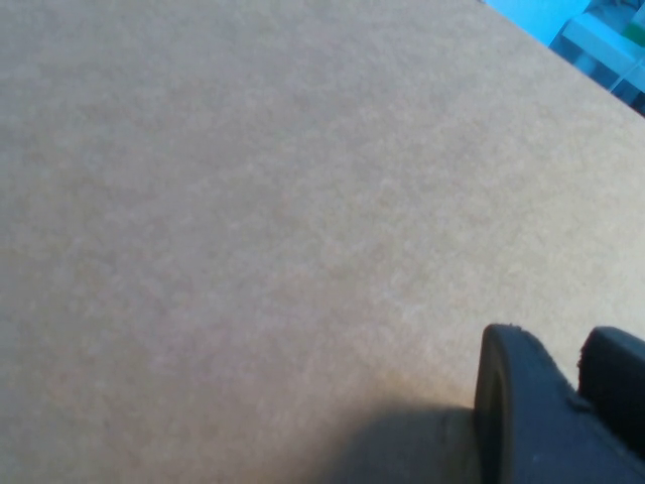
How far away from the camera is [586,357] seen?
111 millimetres

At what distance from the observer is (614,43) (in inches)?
40.87

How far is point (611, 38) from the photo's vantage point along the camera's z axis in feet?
3.426

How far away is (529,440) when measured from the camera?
0.215 ft

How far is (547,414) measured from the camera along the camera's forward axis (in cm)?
7.5

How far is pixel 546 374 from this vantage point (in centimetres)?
9.0

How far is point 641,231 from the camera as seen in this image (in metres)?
0.158

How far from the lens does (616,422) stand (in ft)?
0.325

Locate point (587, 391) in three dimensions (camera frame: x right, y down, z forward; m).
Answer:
(0.048, 0.025, 0.109)

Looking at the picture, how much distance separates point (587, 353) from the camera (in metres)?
0.112
